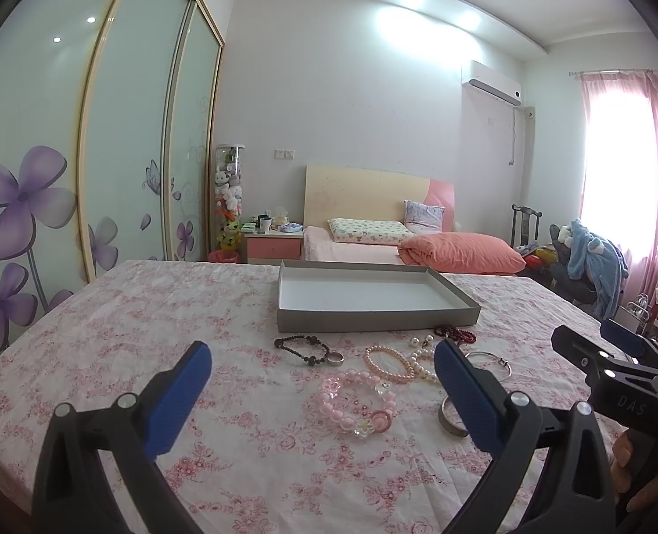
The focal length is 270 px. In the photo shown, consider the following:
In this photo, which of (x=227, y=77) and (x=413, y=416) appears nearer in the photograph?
(x=413, y=416)

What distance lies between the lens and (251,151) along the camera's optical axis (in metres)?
2.170

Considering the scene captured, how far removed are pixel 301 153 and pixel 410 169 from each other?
41.02 inches

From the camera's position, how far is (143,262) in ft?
1.792

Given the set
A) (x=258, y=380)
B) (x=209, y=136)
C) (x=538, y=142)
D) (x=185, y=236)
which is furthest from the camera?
(x=538, y=142)

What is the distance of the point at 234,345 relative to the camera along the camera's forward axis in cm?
31.3

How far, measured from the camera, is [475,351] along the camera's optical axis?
0.331 metres

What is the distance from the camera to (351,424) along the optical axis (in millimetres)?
210

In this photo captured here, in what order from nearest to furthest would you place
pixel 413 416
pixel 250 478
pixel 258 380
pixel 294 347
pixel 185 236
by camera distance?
pixel 250 478 → pixel 413 416 → pixel 258 380 → pixel 294 347 → pixel 185 236

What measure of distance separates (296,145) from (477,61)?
2.300 meters

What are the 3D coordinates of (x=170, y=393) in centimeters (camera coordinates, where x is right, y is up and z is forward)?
(-5.0, -4.0, 6.8)

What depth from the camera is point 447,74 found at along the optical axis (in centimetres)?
210.6

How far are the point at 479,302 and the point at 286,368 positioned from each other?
0.416 m

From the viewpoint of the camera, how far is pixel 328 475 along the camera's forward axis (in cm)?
16.2

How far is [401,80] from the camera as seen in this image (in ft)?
6.894

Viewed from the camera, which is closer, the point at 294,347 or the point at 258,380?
the point at 258,380

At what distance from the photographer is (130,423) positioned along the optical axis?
4.9cm

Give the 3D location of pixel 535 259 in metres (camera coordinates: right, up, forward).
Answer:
(1.867, 0.069, 1.914)

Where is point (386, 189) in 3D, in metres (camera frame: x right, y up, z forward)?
(0.526, 0.716, 2.373)

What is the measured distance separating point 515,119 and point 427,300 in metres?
3.362

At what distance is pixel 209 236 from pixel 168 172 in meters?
1.049

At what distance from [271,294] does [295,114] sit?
7.146ft

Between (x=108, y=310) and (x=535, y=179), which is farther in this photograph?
(x=535, y=179)
